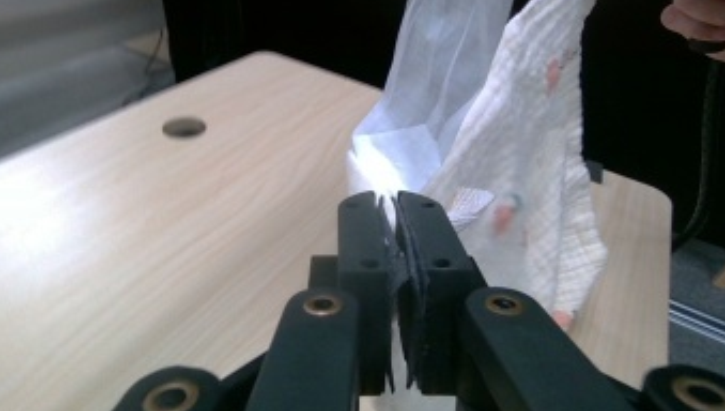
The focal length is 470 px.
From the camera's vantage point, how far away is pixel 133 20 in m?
1.631

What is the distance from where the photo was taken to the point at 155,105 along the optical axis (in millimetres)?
553

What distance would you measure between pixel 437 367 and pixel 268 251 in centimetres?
32.9

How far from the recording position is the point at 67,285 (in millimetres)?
341

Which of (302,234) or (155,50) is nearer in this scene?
(302,234)

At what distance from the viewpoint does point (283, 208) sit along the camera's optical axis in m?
0.440

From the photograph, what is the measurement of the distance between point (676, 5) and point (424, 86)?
0.776ft

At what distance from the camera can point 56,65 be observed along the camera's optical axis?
1440 mm

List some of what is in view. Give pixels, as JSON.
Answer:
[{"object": "fabric", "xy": [531, 159]}, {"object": "thin label", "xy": [450, 41]}]

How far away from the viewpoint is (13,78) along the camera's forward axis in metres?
1.343

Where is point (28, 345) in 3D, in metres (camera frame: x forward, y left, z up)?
(0.300, 0.224, -0.094)

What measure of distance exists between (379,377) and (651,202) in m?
0.551

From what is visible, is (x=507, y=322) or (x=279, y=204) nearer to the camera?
(x=507, y=322)

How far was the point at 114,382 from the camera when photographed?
0.290m

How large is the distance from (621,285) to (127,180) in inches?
18.44

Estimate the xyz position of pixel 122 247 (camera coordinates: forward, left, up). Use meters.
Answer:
(0.377, 0.199, -0.035)

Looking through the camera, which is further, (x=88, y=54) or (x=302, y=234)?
(x=88, y=54)

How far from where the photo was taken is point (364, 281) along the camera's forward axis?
0.079 meters
